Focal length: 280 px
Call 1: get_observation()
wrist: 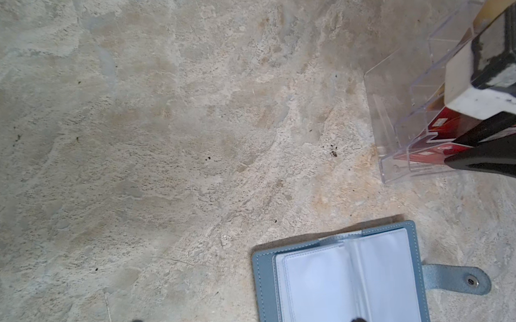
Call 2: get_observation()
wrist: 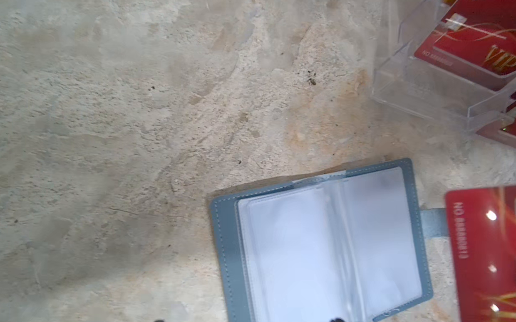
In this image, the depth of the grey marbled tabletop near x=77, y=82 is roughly 16 cm.
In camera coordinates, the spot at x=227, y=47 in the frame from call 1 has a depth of 24 cm.
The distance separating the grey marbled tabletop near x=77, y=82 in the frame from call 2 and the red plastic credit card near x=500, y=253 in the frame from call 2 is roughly 23 cm.
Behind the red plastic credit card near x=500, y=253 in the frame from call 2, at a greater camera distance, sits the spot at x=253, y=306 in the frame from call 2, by 5 cm.
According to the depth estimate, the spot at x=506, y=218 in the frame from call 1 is 32 cm from the camera.
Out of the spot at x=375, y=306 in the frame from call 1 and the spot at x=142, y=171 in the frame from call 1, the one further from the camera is the spot at x=375, y=306 in the frame from call 1.
